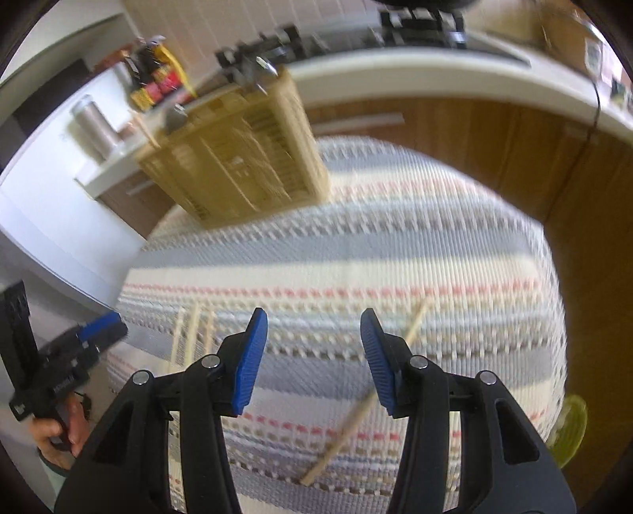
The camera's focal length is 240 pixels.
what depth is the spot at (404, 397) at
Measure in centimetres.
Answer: 6.6
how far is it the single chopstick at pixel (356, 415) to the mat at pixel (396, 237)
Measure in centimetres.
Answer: 16.7
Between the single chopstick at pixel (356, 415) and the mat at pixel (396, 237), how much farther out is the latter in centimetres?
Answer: 6.4
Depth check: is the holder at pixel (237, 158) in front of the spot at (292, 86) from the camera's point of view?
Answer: no
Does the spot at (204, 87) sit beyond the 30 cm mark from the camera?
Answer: yes
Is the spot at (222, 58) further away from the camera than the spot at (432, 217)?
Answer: yes
